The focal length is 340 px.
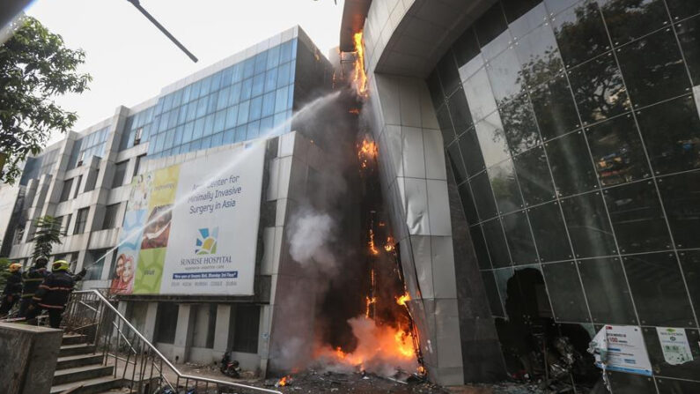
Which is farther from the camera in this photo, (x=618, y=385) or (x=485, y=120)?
(x=485, y=120)

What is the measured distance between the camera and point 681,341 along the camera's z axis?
6.68m

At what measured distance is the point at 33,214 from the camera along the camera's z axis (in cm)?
2955

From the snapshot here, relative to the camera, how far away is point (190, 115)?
21484 mm

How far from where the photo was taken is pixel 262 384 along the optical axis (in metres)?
12.1

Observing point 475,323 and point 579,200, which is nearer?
point 579,200

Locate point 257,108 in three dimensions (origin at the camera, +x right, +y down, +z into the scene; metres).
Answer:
(-5.01, -4.77, 18.44)

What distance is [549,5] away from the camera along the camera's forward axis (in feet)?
28.6

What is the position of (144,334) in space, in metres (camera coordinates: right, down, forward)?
(-10.76, 7.20, 17.86)

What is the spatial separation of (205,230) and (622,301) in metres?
15.4

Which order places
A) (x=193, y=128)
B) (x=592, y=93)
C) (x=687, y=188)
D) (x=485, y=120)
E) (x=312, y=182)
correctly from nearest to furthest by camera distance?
1. (x=687, y=188)
2. (x=592, y=93)
3. (x=485, y=120)
4. (x=312, y=182)
5. (x=193, y=128)

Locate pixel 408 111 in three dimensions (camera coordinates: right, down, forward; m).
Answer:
(2.29, -3.37, 13.42)

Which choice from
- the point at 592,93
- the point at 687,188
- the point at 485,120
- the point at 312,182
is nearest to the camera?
the point at 687,188

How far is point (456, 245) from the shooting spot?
12.0 meters

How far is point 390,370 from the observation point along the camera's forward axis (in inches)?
514

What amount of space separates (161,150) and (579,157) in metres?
22.3

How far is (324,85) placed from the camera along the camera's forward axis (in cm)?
2053

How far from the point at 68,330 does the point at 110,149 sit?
23.4 meters

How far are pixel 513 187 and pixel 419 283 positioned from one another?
14.4 feet

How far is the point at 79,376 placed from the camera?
22.4 ft

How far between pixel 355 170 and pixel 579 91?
13.9m

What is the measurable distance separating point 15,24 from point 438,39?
12.0 m

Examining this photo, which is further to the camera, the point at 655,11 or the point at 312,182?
the point at 312,182
